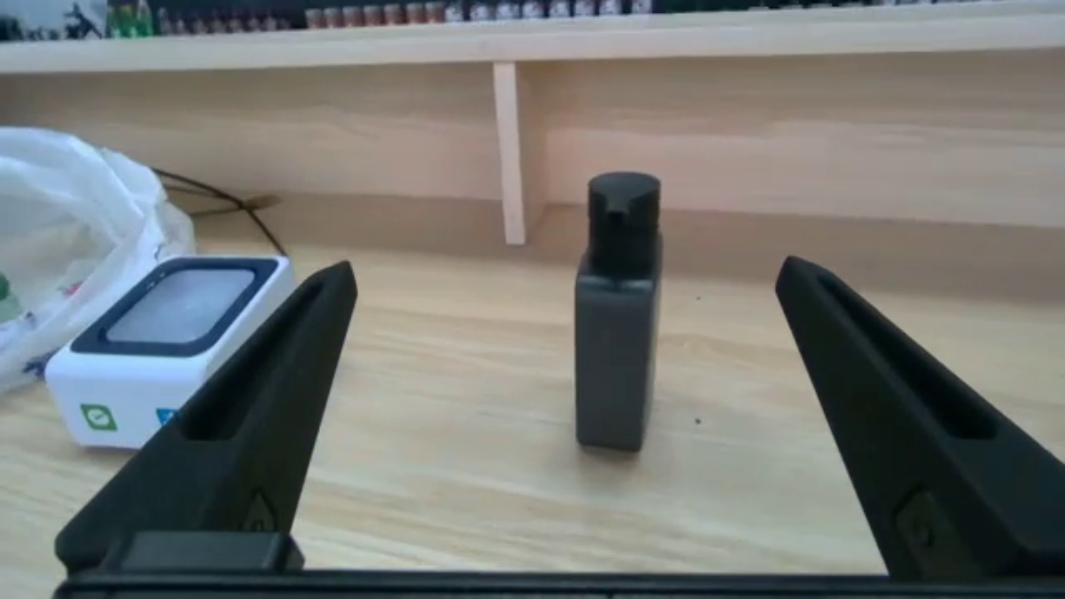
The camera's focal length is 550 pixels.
Q1. I'm about to grab the dark pump bottle at 619,273. How wide is it? In millimeters, please. Number only.
A1. 33

Q2. distance from camera to the bag at 94,225? In millimeters, please. Number only.
A2. 507

